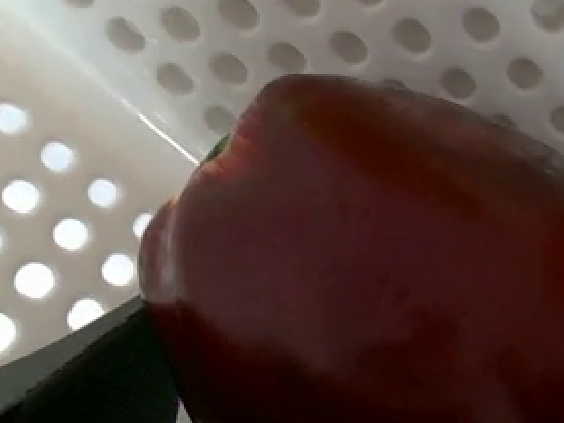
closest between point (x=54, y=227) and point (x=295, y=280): point (x=295, y=280)
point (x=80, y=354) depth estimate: 10.9 centimetres
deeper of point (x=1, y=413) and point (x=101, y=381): point (x=101, y=381)
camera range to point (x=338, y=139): 11.2 centimetres
